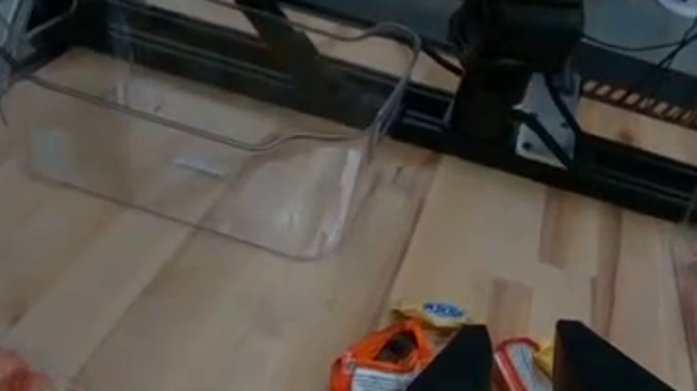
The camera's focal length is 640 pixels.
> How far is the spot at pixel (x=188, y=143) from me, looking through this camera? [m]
0.41 meters
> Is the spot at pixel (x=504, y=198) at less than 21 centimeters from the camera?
Nope
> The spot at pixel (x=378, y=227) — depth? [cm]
46 centimeters
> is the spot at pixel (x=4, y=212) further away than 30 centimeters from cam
Yep
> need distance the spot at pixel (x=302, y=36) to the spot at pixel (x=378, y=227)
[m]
0.18 meters
